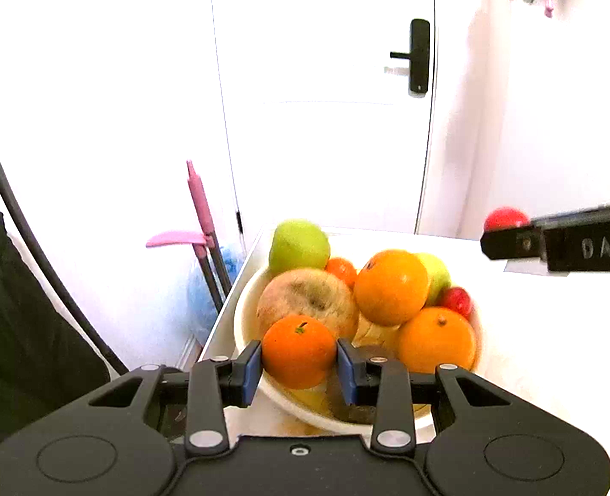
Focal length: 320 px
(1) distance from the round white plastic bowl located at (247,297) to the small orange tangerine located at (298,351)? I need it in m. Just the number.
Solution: 0.130
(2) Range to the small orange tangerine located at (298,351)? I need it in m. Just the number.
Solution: 0.127
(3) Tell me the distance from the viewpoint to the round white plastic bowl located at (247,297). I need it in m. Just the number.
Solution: 0.250
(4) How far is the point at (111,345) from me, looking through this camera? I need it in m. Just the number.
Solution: 0.661
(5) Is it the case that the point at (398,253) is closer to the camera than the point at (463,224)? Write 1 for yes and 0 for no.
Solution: 1
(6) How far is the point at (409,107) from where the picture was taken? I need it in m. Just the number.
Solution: 0.998
